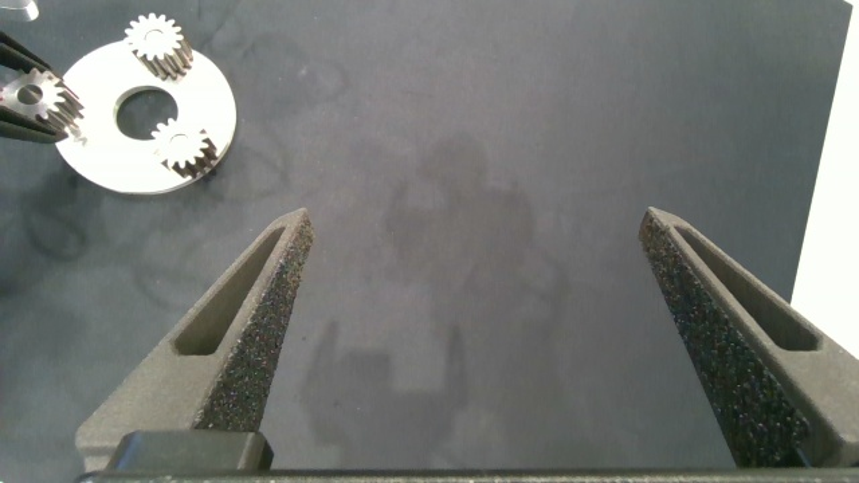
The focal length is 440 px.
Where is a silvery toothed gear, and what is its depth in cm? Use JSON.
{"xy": [156, 40], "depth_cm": 33.9}
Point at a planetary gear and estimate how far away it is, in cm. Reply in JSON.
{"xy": [36, 95], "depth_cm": 30.2}
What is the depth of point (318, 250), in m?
0.365
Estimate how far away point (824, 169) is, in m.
0.467
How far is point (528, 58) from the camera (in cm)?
43.7
